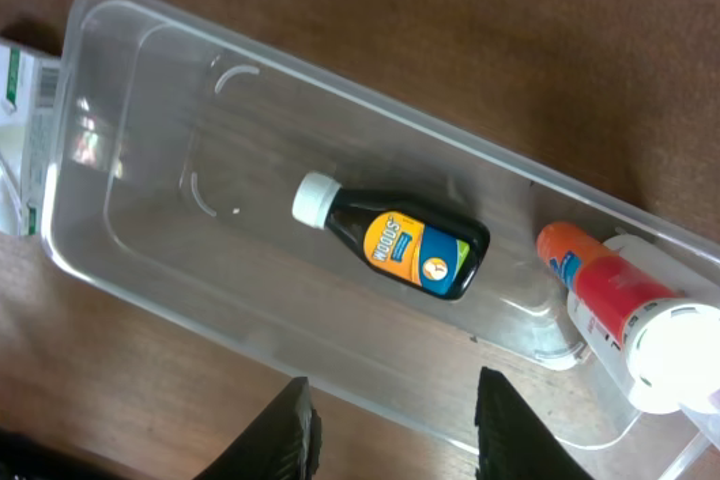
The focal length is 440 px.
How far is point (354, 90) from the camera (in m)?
0.182
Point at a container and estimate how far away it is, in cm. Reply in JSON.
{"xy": [203, 118], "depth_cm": 28.3}
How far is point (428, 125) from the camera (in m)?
0.176
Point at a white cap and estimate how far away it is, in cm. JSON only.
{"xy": [317, 191], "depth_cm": 25.0}
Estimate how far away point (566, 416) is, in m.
0.311
